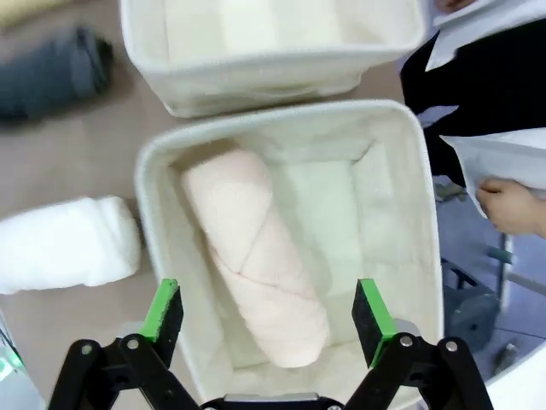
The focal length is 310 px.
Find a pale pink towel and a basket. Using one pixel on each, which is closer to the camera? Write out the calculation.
Pale pink towel: at (228, 190), depth ≈ 24.3 cm
Basket: at (310, 36), depth ≈ 31.2 cm
Comparison: 24.3 < 31.2
Closer to the camera: pale pink towel
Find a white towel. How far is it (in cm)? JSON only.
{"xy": [82, 241], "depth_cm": 23.8}
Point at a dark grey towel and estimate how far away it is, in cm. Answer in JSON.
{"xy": [66, 70], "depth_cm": 22.3}
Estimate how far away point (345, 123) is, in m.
0.254
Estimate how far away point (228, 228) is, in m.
0.249
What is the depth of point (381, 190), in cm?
30.7
